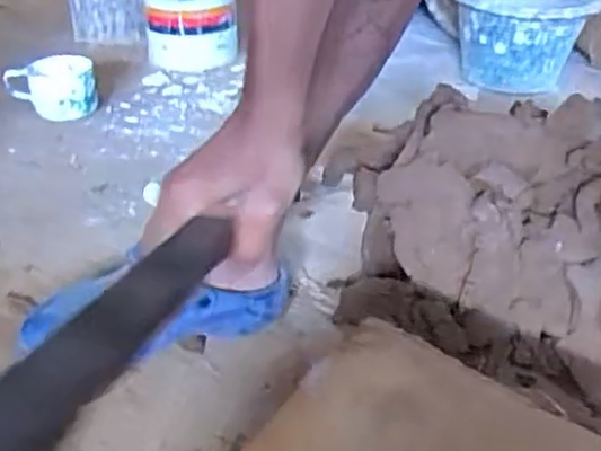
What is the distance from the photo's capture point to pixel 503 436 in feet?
1.554

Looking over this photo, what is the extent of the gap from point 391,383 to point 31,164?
0.677 metres

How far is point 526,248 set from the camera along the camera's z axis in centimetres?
65.5

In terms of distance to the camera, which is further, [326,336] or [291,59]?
[326,336]

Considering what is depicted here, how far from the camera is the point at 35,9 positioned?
1.590 m

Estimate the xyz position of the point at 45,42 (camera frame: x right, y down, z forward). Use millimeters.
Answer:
(-548, -394, 1573)

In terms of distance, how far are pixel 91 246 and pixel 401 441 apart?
50.0cm

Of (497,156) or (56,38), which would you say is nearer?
(497,156)

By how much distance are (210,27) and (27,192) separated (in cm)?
49.8

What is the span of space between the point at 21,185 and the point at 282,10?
59.8 cm

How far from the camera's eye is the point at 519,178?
0.653 m

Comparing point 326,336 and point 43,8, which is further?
point 43,8

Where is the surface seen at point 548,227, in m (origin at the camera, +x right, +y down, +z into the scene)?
(0.216, 0.001, 0.649)

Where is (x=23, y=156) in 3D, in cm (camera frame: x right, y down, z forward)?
(-38.4, -9.6, 101.2)

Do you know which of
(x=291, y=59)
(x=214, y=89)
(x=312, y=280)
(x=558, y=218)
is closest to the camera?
(x=291, y=59)

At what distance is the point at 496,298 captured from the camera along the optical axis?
67.1cm

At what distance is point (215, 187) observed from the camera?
1.569 feet

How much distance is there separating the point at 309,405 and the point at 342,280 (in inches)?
13.08

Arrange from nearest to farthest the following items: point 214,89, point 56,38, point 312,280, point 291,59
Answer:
point 291,59 → point 312,280 → point 214,89 → point 56,38

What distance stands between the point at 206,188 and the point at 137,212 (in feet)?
1.550

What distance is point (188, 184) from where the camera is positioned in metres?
0.477

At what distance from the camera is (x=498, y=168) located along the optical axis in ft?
2.167

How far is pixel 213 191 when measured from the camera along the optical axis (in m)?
0.478
